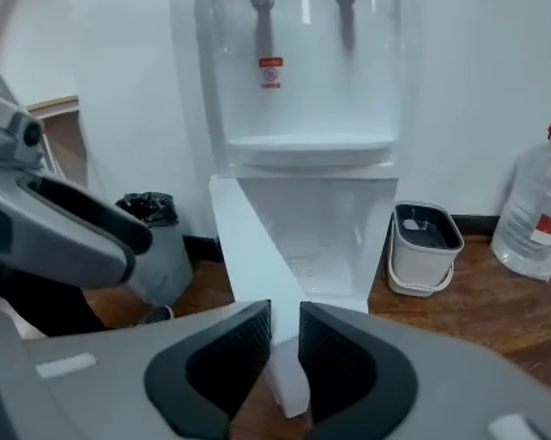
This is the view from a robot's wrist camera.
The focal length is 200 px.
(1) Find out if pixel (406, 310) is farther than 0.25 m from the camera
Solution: Yes
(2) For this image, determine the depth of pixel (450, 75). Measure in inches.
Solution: Roughly 15.5 in
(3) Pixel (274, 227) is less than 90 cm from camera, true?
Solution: Yes
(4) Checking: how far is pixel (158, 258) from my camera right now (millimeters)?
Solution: Roughly 496 mm
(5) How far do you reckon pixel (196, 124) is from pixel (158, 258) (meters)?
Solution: Roughly 0.380 m
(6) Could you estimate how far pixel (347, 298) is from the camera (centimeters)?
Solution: Roughly 48.0 cm
